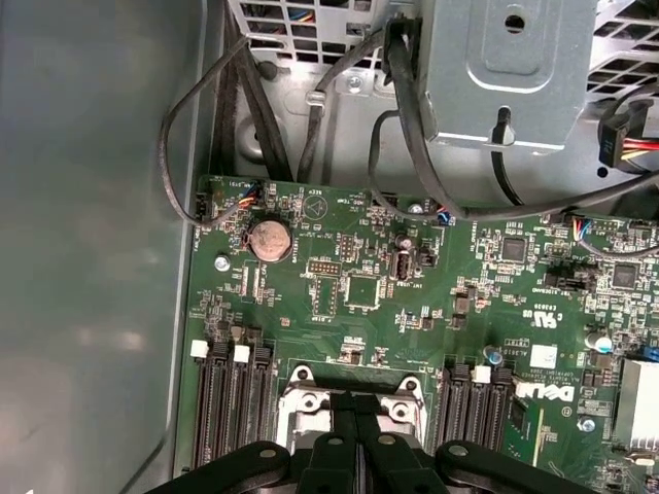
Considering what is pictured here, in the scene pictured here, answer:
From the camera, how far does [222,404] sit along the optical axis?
8.17 inches

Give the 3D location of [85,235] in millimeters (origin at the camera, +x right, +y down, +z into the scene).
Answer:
(-73, -5, 121)

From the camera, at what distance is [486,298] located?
0.207m

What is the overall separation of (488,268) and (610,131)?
7.9 cm

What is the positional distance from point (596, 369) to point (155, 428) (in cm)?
22.2

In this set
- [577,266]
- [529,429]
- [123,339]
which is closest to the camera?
[123,339]

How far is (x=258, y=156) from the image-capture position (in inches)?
8.66

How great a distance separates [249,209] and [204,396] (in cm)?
9.8

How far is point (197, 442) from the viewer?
209 millimetres

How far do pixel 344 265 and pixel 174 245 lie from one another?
8.3cm

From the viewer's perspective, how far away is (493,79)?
12.2 centimetres

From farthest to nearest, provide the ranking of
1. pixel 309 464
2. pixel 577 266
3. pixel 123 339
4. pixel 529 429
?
pixel 577 266, pixel 529 429, pixel 123 339, pixel 309 464

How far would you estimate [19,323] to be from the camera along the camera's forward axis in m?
0.098

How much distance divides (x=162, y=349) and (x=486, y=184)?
185 millimetres

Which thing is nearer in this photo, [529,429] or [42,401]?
[42,401]

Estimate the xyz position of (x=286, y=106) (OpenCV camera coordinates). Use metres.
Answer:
(-0.023, -0.080, 0.223)

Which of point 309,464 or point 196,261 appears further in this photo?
point 196,261

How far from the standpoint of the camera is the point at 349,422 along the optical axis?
0.124m

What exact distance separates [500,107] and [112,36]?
0.121 meters

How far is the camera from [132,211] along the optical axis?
0.149 metres

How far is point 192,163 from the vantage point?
199 millimetres

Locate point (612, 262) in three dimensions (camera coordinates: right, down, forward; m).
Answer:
(0.144, 0.005, 0.206)

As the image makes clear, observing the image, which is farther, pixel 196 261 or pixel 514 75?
pixel 196 261
